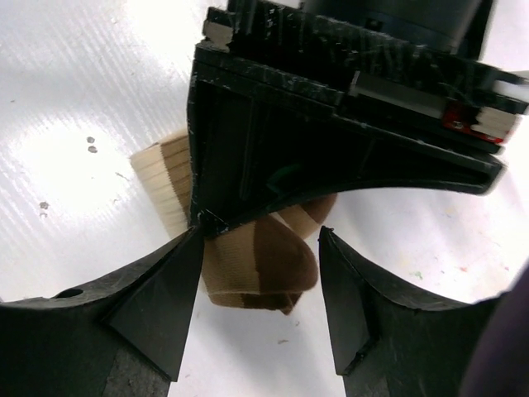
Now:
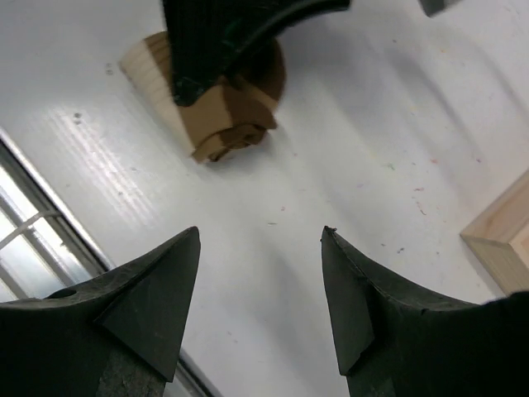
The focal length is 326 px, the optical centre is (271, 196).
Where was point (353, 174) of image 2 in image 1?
hidden
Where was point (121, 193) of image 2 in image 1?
hidden
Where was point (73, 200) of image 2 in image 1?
hidden
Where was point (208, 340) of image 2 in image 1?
out of view
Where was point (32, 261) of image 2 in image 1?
out of view
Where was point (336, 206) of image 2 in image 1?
hidden
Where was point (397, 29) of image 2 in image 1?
hidden
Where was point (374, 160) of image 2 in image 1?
[402, 268]
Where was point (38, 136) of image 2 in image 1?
out of view
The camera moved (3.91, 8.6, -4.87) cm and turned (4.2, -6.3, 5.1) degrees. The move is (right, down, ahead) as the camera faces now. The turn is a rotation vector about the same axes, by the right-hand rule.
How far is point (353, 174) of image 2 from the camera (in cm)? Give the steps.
Same point in image 1: hidden, so can't triangulate
Depth by eye ≈ 25.8 cm
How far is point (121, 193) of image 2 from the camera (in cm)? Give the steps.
Same point in image 1: hidden, so can't triangulate
Depth by eye ≈ 23.5 cm
